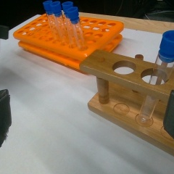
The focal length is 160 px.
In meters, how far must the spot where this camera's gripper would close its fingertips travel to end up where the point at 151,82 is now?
0.07

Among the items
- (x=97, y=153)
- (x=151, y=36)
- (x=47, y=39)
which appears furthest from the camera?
(x=151, y=36)

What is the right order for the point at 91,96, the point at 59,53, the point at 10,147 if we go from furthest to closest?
the point at 59,53, the point at 91,96, the point at 10,147

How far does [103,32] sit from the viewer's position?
0.973 ft

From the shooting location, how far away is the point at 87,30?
31.4 cm

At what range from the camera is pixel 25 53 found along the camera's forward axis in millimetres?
392

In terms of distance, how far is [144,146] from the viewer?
0.620 feet

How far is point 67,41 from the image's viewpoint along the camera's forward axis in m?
0.29

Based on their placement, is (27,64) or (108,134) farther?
(27,64)

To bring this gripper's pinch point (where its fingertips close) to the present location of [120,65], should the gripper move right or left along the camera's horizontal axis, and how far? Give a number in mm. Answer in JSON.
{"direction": "right", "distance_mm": 39}

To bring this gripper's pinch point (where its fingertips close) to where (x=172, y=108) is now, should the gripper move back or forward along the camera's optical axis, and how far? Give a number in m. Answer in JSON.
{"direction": "back", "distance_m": 0.027}

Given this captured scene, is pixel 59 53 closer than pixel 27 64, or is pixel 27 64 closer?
pixel 59 53

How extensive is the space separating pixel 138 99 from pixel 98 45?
114mm

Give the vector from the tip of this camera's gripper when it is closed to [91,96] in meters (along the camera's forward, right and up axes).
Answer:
(0.142, 0.009, -0.009)

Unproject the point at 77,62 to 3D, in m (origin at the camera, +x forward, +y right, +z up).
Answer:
(0.283, -0.017, 0.044)

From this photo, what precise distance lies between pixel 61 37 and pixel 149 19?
5.693 feet

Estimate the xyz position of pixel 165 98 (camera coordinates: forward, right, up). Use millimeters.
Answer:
(133, 63, -9)

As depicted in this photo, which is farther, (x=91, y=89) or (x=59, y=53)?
(x=59, y=53)

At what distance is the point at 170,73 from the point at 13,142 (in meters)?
0.21

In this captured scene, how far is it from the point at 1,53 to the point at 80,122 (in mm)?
327

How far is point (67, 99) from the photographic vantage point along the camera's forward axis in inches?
10.15

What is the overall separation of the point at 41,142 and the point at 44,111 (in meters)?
0.05

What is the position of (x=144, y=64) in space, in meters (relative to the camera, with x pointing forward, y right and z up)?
(0.159, 0.055, 0.021)

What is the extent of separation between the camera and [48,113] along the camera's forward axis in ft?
0.80

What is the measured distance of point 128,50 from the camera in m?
0.33

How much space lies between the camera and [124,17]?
48.3cm

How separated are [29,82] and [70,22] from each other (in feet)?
0.46
